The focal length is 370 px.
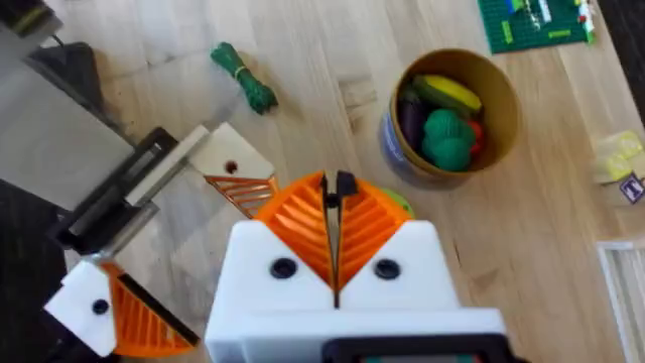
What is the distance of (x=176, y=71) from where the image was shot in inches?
18.41

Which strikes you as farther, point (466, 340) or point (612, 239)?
point (612, 239)

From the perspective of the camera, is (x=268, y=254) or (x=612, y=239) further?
(x=612, y=239)

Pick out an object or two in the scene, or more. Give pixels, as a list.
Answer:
- bucket (455, 111)

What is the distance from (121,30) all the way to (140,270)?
11.89 inches

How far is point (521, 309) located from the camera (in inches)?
18.36

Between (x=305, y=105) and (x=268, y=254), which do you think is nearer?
(x=268, y=254)

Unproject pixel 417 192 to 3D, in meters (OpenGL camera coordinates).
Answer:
(0.117, -0.020, -0.477)

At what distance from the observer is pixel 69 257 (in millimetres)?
422

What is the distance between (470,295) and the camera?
461 mm

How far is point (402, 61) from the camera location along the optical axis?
51.1 centimetres

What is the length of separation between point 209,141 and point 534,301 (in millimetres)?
445

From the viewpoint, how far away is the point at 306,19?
503mm

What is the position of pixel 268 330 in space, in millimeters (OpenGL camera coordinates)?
(-18, -47, -112)

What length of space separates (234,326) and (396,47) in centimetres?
47.5

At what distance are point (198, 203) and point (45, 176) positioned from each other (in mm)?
229

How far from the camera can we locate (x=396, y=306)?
12.0 centimetres

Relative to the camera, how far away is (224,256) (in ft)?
1.420
